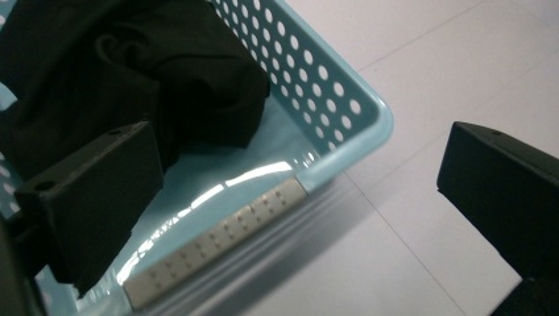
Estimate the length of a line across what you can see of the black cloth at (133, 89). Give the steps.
True size ≈ 15.2 cm
Edges: (12, 89), (268, 89)
Size in the image = 268 - 12 = 256 px
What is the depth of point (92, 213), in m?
0.06
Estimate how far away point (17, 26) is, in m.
0.17
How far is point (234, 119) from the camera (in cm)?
17.4
